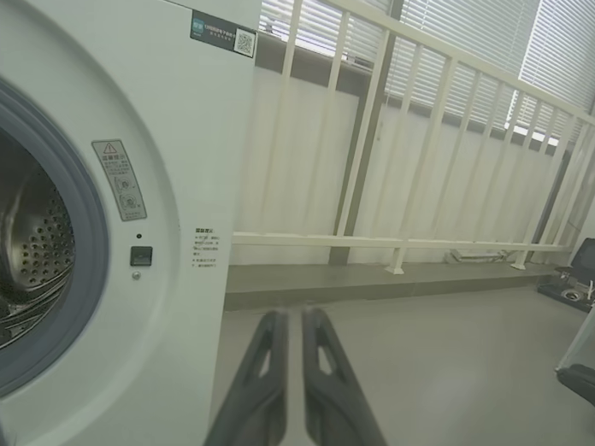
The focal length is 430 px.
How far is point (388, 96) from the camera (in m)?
1.40
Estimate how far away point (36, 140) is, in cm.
34.0
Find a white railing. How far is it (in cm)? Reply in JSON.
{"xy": [514, 201], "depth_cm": 185.5}
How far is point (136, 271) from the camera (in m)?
0.43
